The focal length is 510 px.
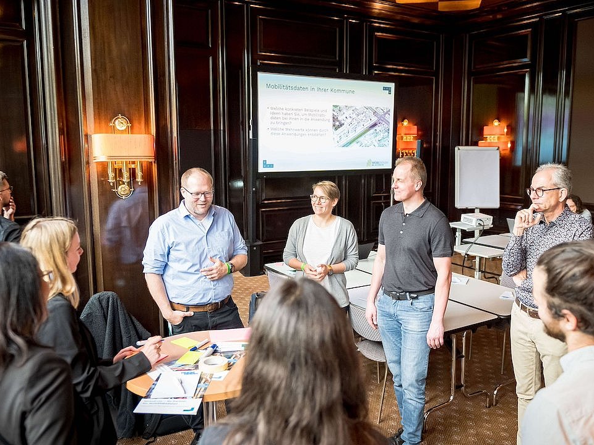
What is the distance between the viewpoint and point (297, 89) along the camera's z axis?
24.1 feet

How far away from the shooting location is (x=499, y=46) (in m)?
8.33

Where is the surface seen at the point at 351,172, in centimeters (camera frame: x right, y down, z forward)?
(86, -79, 803)

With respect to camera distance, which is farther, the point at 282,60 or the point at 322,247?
the point at 282,60

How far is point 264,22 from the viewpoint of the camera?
725 centimetres

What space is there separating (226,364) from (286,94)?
217 inches

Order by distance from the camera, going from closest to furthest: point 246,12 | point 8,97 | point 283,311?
point 283,311
point 8,97
point 246,12

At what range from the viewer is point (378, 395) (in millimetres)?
3769

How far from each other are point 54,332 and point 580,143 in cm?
777

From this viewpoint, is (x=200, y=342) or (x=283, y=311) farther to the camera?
(x=200, y=342)

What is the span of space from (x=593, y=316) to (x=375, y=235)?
23.7 feet

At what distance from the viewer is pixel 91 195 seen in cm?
398

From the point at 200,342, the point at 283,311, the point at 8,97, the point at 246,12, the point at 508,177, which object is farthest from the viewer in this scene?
the point at 508,177

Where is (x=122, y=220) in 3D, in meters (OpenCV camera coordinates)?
(-1.34, -0.01, 4.02)

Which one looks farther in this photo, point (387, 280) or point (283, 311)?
point (387, 280)

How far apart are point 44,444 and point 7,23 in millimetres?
5672

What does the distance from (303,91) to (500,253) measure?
3.66 m

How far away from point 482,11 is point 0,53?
6.88 m

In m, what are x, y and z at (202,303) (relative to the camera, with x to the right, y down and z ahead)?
(-0.57, 0.49, 3.11)

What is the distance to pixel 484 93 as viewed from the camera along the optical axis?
28.4 ft

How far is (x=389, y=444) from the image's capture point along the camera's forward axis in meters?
1.25

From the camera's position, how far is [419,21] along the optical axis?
840 centimetres

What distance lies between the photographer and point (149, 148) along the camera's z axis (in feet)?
12.9
